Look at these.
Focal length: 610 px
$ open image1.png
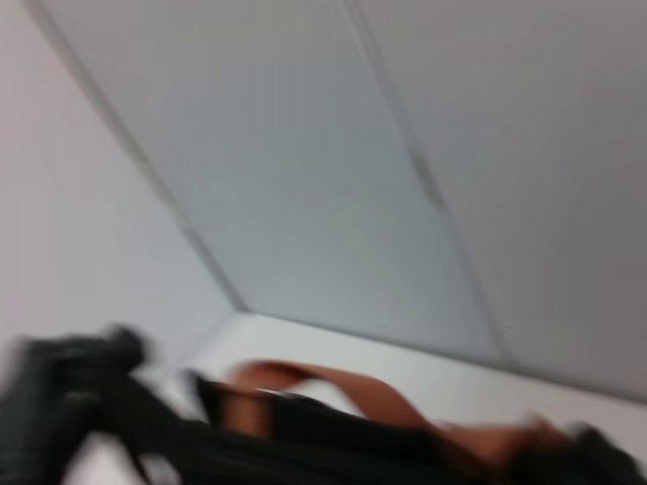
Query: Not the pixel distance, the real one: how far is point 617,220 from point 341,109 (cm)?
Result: 19.2 centimetres
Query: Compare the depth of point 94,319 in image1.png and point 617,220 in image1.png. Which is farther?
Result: Point 94,319 in image1.png
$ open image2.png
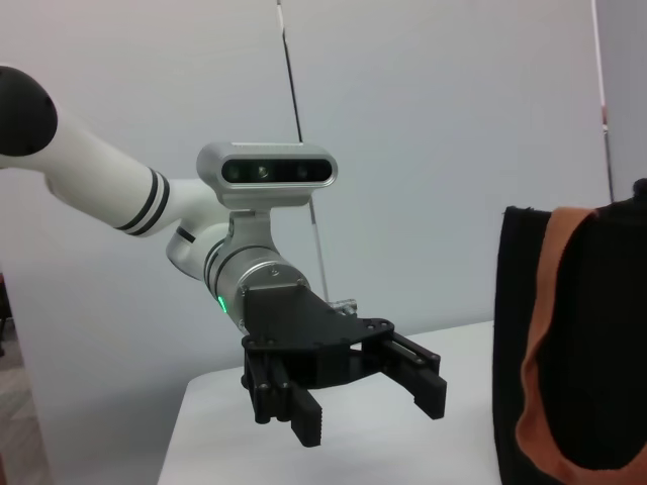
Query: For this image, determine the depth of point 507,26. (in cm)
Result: 78.9 centimetres
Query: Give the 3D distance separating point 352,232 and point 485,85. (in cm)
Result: 25.7 centimetres
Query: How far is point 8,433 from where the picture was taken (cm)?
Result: 237.8 centimetres
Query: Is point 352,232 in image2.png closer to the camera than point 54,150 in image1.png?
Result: No
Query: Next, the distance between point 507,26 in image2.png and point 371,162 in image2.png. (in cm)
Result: 24.4 centimetres
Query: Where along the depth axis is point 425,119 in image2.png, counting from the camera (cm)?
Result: 79.4 centimetres
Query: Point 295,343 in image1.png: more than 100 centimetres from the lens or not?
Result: No
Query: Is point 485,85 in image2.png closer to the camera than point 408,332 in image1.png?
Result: No
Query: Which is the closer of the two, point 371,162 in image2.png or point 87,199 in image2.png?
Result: Point 87,199 in image2.png
